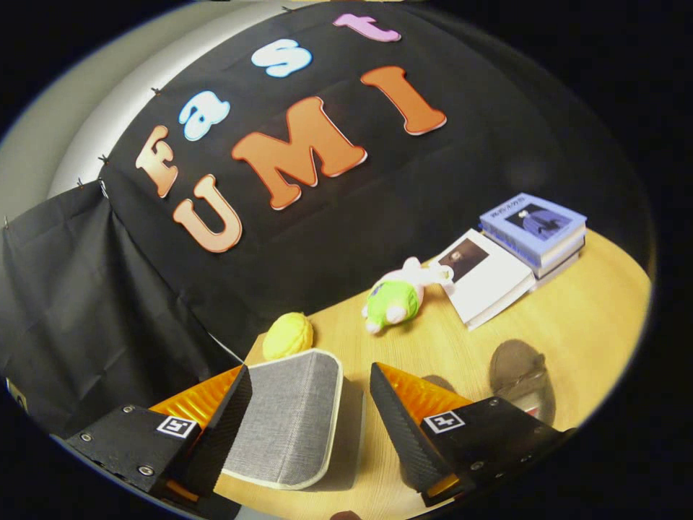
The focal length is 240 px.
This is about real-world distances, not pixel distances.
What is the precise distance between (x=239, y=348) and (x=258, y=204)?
839mm

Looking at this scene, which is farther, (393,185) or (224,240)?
(224,240)

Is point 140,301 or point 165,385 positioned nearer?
point 165,385

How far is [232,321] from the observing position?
97.0cm

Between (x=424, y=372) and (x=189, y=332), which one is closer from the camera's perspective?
(x=424, y=372)

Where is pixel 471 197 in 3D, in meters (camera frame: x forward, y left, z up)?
(0.667, -0.412, 0.231)

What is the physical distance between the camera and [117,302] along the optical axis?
63.2 cm

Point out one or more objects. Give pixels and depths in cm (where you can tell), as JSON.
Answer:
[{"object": "brownish shoe", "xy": [520, 375]}, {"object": "small plush toy", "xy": [401, 294], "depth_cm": 45.7}, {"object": "white book", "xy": [487, 278], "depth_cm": 41.1}]

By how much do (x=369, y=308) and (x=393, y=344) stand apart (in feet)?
0.351

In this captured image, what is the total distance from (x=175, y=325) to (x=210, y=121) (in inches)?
39.71

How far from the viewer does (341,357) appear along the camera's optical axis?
50.4 cm

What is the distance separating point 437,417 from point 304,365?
0.882 ft

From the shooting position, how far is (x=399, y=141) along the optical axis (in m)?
0.618

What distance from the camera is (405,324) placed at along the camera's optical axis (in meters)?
0.511

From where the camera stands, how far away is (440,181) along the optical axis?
0.659 meters

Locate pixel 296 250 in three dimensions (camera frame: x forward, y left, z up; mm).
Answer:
(799, 171, 39)

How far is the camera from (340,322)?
65.7 cm

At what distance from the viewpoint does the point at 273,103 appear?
1.893ft
